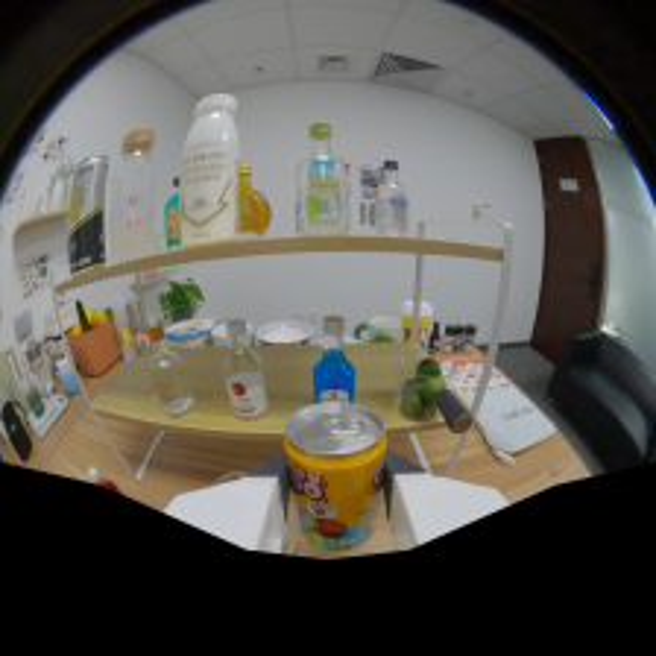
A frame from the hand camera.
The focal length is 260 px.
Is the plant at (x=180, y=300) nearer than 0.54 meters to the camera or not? no
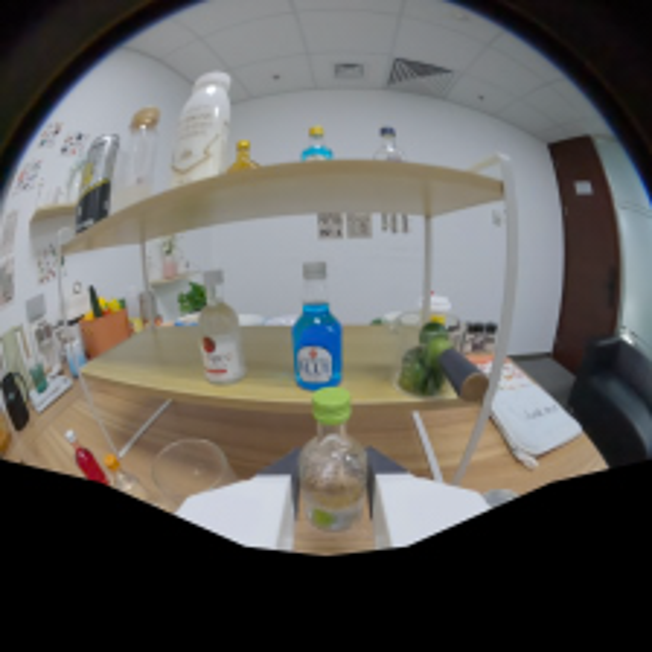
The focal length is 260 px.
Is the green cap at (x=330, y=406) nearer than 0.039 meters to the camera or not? no
